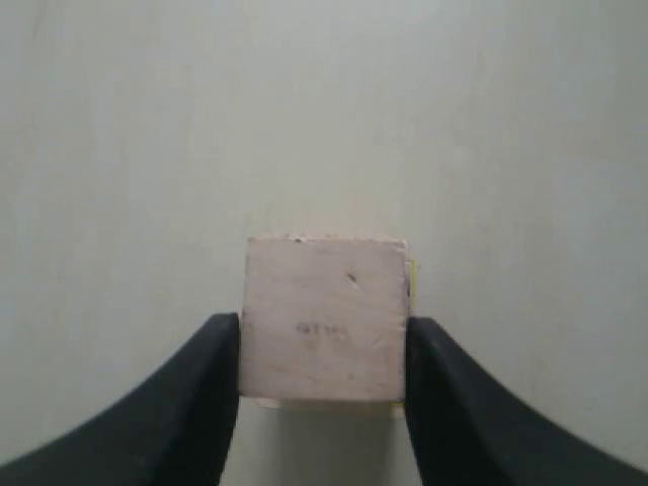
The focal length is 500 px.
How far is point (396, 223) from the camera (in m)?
0.355
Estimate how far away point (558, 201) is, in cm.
35.2
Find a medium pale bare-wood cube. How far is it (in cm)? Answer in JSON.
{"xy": [327, 301], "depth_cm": 12.3}
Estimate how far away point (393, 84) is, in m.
0.379
